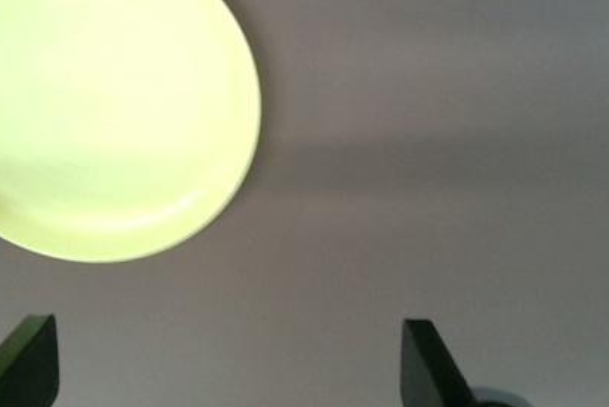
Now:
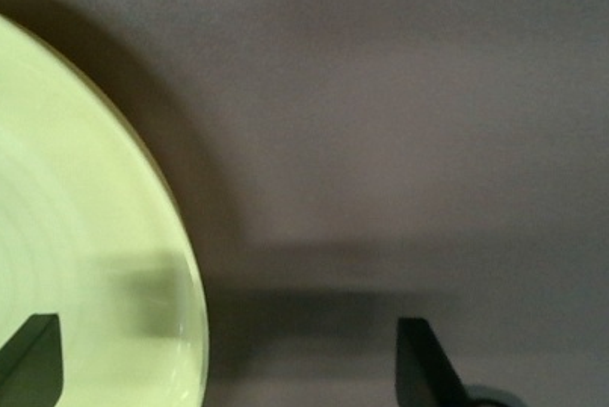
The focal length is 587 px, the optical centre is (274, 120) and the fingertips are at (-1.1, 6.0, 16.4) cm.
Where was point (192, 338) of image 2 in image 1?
[247, 149]
